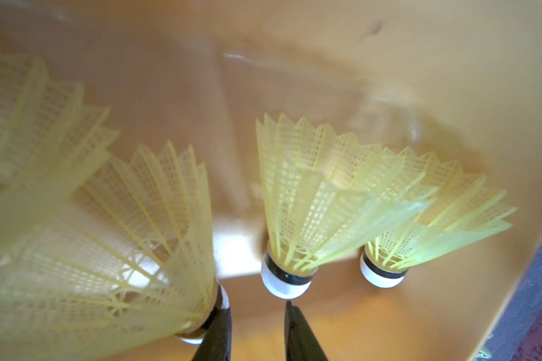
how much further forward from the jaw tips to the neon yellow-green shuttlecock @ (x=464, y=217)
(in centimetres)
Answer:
2.5 centimetres
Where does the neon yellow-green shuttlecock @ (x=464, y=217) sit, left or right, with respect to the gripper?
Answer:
Right
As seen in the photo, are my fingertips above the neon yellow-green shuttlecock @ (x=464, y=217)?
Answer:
No
